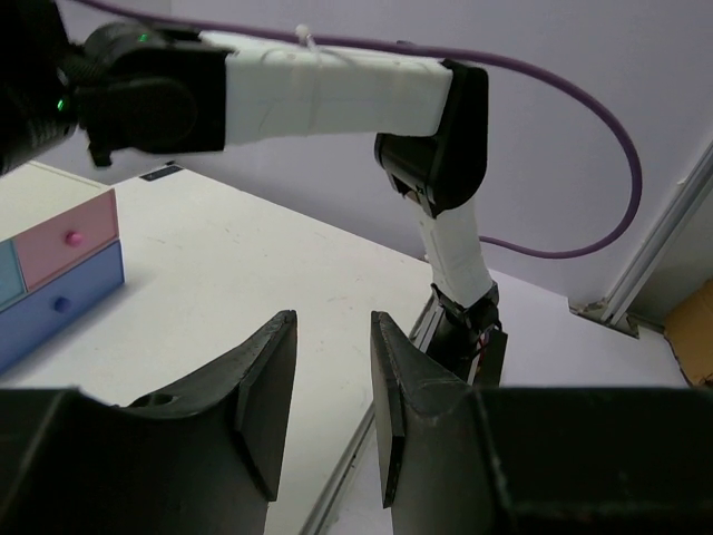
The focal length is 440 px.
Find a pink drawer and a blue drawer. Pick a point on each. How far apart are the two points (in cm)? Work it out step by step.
Pink drawer: at (60, 242), depth ≈ 53.1 cm
Blue drawer: at (60, 301), depth ≈ 55.9 cm
Offset across the image ≈ 7.7 cm
Depth offset = 55.9 − 53.1 = 2.8 cm
Distance = √(offset across the image² + depth offset²) = √(7.7² + 2.8²) = 8.2 cm
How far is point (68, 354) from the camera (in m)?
0.546
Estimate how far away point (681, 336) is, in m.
0.774
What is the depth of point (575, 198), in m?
0.782
